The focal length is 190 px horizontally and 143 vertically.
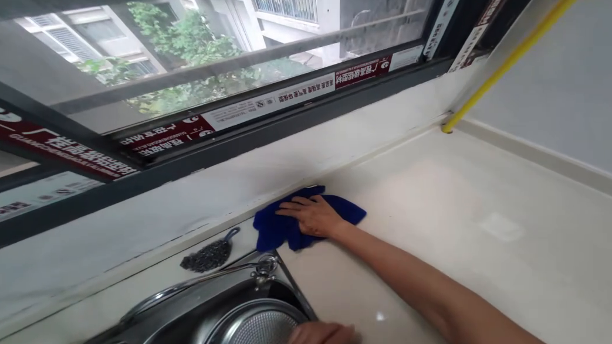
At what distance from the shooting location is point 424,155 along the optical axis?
586mm

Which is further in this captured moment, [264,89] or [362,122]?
[362,122]

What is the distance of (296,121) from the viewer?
11.84 inches

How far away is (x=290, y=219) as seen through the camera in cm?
43.9

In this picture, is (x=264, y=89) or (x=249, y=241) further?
(x=249, y=241)

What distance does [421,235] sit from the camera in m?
0.397

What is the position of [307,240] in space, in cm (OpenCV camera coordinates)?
(0.4, 19.0, 41.5)

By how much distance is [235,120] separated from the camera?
0.943ft

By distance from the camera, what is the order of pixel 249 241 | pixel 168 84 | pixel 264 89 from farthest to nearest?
pixel 249 241, pixel 264 89, pixel 168 84

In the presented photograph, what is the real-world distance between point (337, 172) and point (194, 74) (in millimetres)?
382

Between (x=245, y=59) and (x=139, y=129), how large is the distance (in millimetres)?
173

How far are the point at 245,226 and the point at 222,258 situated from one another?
8.7 cm

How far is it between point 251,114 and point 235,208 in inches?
11.01

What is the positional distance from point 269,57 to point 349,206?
0.406m

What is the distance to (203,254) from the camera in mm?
402

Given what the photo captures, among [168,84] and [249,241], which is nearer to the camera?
[168,84]

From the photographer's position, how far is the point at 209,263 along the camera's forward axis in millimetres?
394

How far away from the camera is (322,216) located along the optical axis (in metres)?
0.404

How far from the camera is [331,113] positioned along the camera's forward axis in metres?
0.315

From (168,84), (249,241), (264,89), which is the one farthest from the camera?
(249,241)

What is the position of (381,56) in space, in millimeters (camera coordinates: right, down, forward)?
(131, -265, 308)

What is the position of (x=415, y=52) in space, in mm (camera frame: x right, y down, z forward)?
(208, -301, 335)

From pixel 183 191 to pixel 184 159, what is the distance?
0.172 meters
